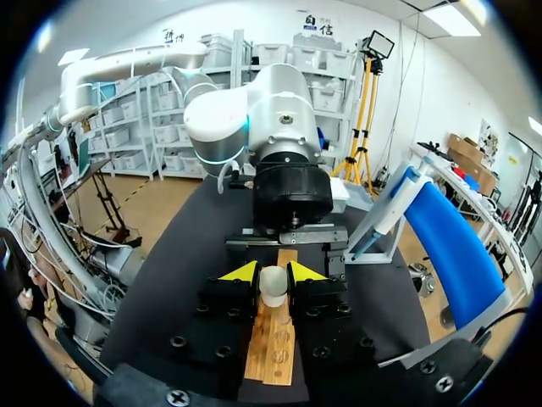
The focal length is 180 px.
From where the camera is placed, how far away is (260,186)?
0.447ft

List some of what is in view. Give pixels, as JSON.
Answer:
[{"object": "stopper", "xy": [273, 288]}]

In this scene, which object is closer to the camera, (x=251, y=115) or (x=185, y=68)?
(x=251, y=115)

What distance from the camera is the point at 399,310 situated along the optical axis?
0.266 metres

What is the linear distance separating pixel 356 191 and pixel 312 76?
1590 millimetres

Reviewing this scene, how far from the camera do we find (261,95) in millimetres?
226

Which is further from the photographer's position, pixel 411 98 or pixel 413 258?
pixel 411 98

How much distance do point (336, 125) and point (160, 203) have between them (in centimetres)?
233.4

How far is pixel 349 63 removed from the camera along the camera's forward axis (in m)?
1.219

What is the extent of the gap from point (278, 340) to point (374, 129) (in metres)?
2.527

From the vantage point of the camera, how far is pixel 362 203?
21.51 inches

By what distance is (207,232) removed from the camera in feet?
1.515

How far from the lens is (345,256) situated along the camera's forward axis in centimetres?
39.5

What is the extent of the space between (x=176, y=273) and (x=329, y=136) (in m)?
2.250

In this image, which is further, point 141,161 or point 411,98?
point 141,161

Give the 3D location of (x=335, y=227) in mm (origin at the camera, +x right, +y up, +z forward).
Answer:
(65, -31, 182)

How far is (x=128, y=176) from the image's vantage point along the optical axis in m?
2.258

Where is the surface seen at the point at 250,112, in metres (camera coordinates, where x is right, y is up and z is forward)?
(-0.036, 0.126, 0.240)
